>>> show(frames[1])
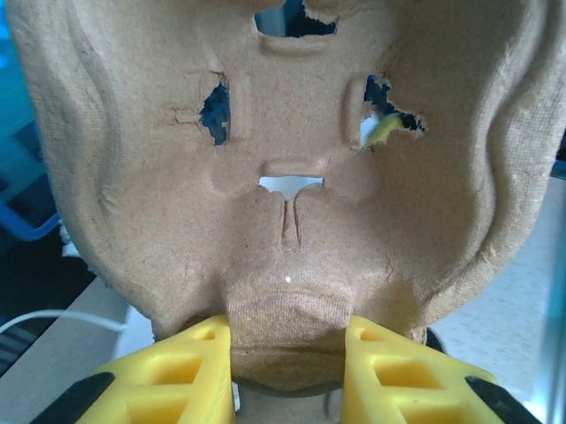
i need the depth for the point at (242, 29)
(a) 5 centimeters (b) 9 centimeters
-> (b) 9 centimeters
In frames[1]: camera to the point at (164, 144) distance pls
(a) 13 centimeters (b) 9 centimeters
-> (b) 9 centimeters
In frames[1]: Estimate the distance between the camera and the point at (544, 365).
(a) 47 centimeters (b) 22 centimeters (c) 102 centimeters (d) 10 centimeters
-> (a) 47 centimeters
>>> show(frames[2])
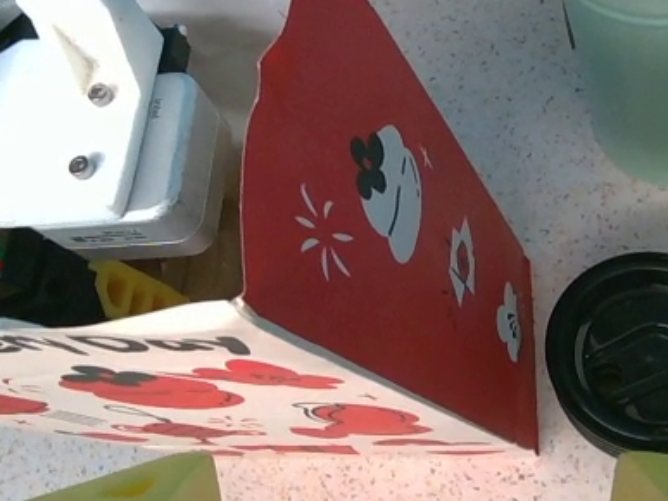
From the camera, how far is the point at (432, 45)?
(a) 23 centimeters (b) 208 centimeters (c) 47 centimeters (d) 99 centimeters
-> (c) 47 centimeters
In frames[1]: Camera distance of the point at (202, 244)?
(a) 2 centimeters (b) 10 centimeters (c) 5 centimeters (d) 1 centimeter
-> (b) 10 centimeters
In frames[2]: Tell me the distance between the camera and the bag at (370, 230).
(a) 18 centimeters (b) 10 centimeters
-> (a) 18 centimeters
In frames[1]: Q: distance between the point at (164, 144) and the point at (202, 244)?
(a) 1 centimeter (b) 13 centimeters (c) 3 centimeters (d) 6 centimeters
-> (c) 3 centimeters
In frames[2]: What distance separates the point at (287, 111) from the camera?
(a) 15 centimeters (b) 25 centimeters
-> (a) 15 centimeters
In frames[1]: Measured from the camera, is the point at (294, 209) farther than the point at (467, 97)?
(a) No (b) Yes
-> (b) Yes
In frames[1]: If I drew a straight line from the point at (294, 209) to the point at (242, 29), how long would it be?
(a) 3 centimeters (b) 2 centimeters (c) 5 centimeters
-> (c) 5 centimeters
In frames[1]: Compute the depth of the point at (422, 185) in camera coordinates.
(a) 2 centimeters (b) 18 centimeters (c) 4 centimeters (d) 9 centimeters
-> (d) 9 centimeters
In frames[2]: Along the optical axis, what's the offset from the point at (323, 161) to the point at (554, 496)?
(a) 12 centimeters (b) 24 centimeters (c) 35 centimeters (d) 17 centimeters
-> (d) 17 centimeters
